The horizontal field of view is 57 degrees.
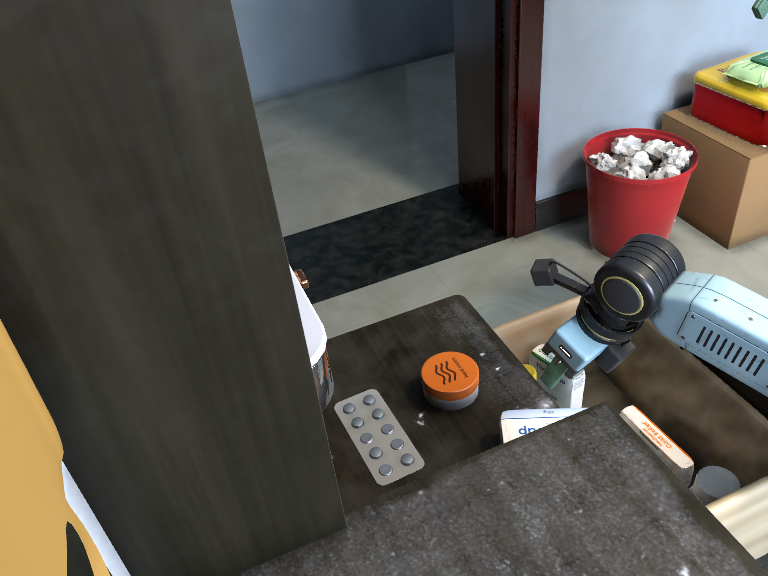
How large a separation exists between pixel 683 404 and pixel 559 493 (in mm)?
407

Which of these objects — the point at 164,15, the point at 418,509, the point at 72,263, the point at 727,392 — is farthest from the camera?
the point at 727,392

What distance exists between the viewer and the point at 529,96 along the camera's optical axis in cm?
181.9

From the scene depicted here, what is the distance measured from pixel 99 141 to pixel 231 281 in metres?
0.10

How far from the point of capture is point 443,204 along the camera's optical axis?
226.2 cm

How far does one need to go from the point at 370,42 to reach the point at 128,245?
297.4 cm

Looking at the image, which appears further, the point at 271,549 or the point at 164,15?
the point at 271,549

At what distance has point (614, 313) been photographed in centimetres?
72.4

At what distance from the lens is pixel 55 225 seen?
0.31m

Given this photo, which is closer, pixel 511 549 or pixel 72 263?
pixel 72 263

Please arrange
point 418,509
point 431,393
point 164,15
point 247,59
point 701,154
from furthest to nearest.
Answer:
1. point 247,59
2. point 701,154
3. point 431,393
4. point 418,509
5. point 164,15

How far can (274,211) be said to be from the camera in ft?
1.13

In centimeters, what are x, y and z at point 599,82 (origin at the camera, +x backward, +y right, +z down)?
(-189.8, 57.7, -55.0)

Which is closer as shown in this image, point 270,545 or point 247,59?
point 270,545

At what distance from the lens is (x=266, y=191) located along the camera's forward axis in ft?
1.10

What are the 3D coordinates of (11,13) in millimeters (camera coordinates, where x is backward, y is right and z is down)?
(-257, -135, -99)

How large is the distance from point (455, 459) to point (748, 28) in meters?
1.87

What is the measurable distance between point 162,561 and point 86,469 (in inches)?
4.04

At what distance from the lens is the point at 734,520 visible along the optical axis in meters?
0.69

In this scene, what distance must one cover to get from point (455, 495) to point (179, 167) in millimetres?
329

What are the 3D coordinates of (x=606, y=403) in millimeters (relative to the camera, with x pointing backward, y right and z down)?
(-581, 182, 95)

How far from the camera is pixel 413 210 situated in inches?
88.63

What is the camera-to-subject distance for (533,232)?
6.879 ft
